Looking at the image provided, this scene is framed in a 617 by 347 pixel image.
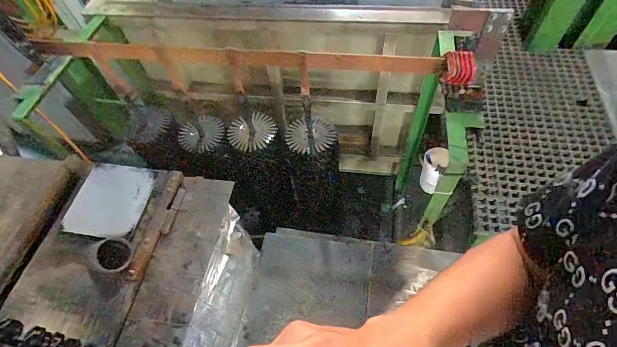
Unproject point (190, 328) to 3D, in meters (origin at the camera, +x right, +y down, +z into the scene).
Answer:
(-0.316, 0.414, 0.909)

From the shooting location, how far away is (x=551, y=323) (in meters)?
0.270

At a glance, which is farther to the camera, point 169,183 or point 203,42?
point 203,42

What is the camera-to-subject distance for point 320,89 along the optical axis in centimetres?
186.7

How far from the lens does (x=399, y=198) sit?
8.555 feet

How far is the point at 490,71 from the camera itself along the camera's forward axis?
1.085 m

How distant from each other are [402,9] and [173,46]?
1068 mm

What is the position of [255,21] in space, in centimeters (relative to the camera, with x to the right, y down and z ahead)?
(-22.1, -63.6, 142.1)

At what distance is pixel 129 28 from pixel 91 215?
0.981 meters

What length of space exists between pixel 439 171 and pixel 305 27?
2.716 feet

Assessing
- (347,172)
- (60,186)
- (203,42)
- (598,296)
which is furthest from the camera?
(347,172)

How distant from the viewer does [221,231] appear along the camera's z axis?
3.538 ft

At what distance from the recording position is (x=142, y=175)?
1.107 metres

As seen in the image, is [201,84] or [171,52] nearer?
[171,52]

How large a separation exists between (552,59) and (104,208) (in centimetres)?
203.4

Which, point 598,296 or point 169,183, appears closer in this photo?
point 598,296

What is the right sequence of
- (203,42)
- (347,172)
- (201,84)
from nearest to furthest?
(203,42) < (201,84) < (347,172)

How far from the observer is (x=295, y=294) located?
4.764 feet

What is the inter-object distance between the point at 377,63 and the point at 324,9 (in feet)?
1.249

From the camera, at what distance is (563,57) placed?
5.435ft

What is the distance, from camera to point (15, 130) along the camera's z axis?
1.555m

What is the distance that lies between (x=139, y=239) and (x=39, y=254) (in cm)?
25.1

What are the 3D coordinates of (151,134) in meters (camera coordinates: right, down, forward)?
(-0.797, -0.197, 1.725)
